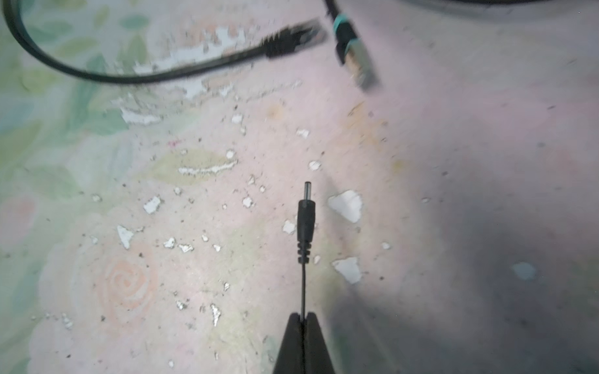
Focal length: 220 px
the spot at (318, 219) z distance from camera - 13.4 centimetres
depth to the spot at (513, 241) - 12.2 centimetres
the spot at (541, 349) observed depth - 10.7 centimetres
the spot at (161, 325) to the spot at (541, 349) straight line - 20.4 centimetres
